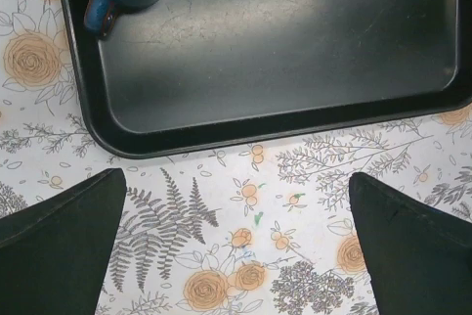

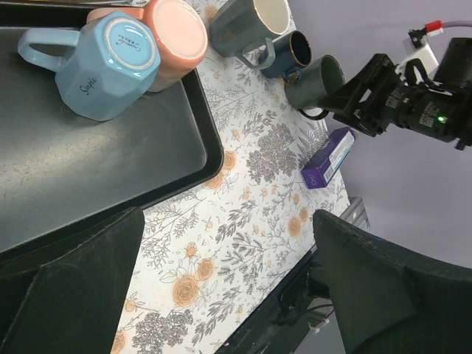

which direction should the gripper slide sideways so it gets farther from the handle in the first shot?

Right

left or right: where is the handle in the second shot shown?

Left

